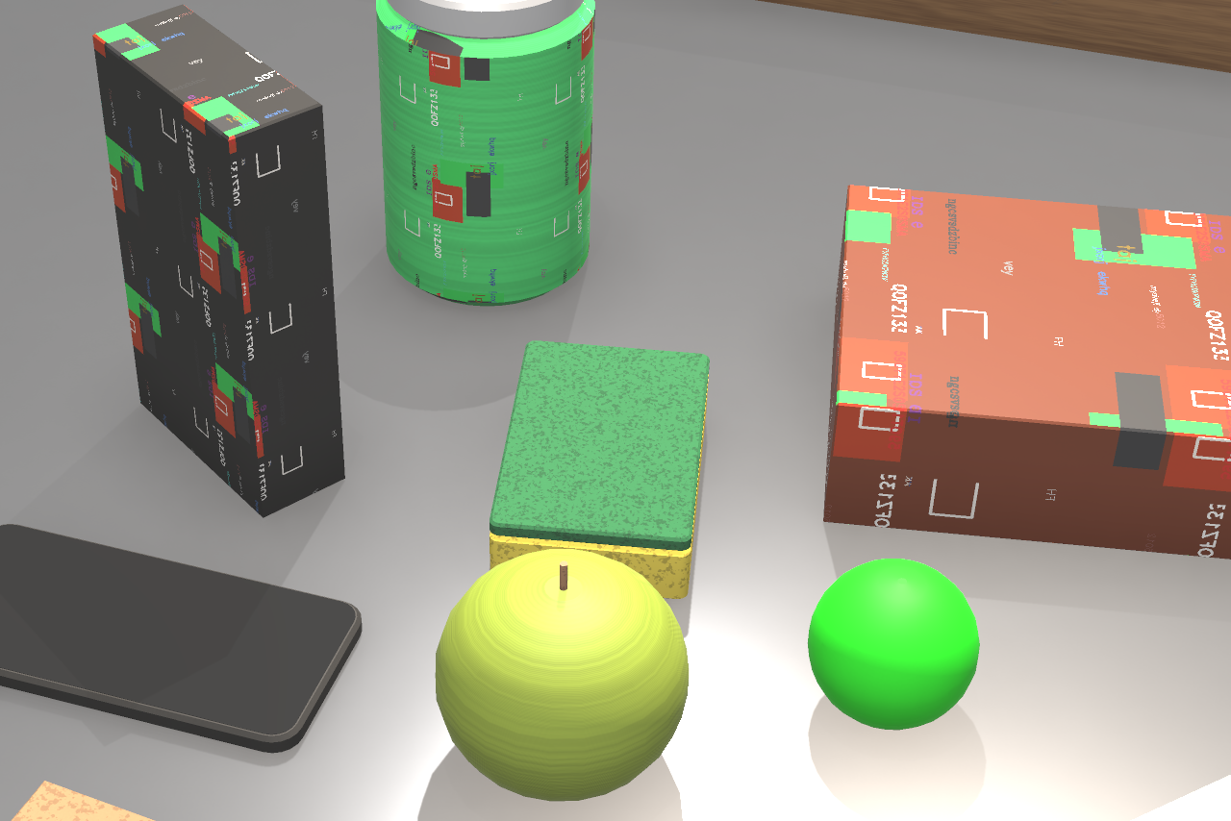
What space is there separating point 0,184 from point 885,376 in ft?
1.395

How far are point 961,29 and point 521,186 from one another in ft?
1.090

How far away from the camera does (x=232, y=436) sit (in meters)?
0.831

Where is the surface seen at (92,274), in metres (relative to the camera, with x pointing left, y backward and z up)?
(0.221, -0.958, 0.057)

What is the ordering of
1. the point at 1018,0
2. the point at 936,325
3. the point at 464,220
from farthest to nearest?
the point at 1018,0, the point at 464,220, the point at 936,325

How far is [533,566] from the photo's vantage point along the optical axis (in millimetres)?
715

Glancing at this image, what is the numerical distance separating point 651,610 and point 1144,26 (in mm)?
538

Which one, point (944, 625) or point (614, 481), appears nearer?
point (944, 625)

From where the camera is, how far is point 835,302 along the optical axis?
957 millimetres

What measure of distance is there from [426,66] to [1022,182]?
30.5cm

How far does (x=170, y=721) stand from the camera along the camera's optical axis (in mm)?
751

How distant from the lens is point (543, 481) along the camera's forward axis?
2.671ft

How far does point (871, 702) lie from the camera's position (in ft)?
2.412

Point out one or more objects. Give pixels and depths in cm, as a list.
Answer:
- sponge (604, 459): 82.5 cm
- box (225, 253): 77.3 cm

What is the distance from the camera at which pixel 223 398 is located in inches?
32.42

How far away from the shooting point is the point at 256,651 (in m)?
0.774

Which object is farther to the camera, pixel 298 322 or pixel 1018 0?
pixel 1018 0

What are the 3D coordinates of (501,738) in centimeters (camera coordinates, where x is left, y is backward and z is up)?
(3.5, -69.6, -10.1)
